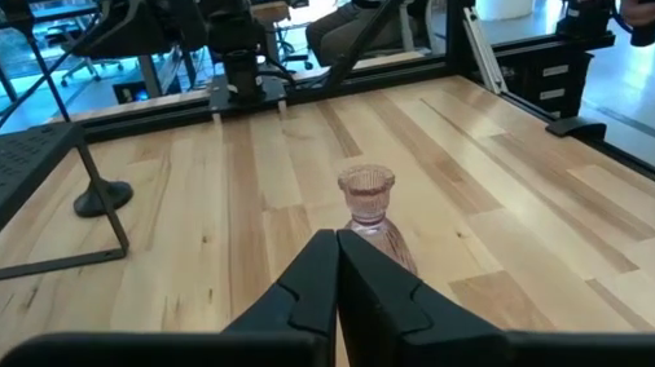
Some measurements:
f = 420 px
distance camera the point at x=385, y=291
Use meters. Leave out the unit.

0.072

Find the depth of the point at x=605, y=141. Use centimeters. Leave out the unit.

50.1

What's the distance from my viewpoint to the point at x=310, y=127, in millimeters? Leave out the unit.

630

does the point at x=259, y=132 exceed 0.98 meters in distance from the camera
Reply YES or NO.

NO

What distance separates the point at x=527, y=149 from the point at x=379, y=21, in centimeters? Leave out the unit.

31.4

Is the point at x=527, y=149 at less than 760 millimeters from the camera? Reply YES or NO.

YES

